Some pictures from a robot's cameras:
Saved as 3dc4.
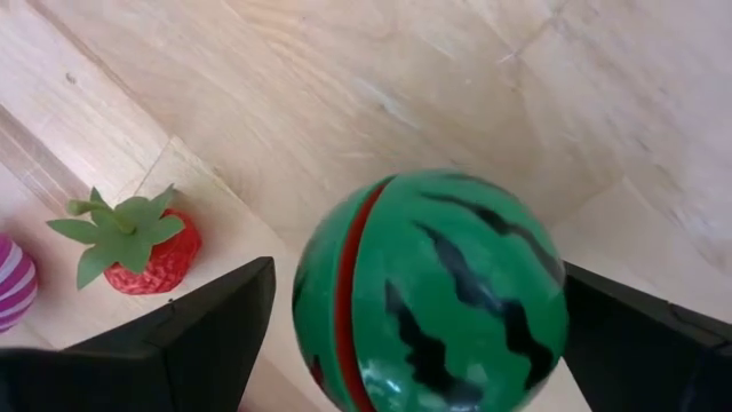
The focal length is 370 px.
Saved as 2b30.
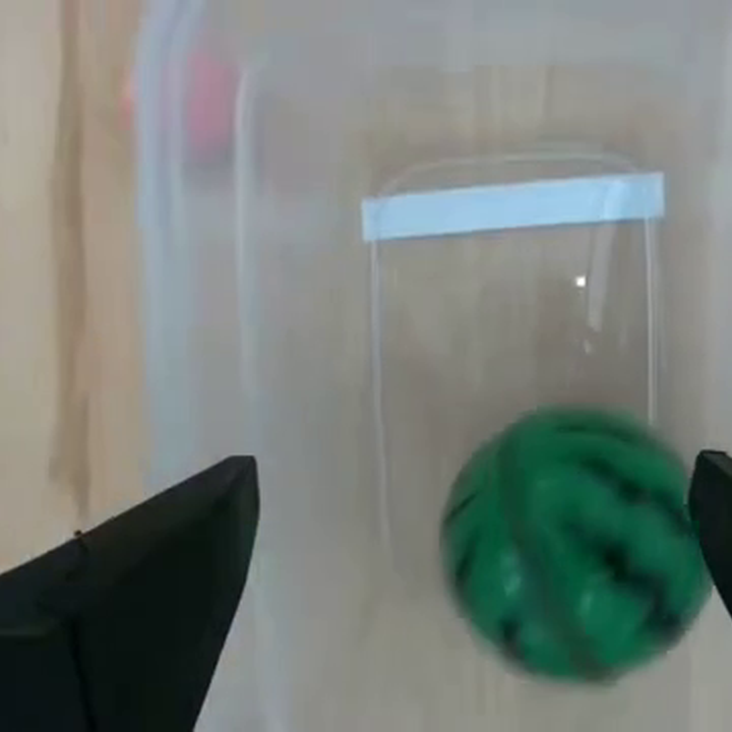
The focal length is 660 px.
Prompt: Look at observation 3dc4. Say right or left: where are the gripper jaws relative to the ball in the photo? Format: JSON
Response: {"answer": "right"}

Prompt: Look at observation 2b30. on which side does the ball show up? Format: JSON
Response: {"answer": "right"}

